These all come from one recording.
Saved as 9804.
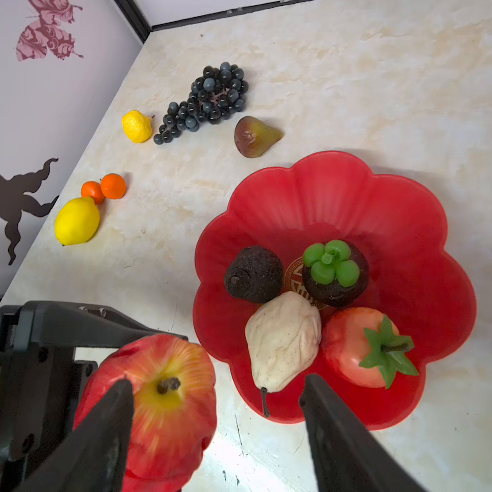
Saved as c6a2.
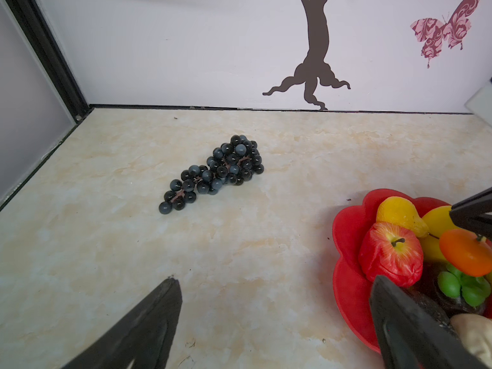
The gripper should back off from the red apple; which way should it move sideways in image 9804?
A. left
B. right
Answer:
B
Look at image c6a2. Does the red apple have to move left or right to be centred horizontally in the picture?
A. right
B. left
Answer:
B
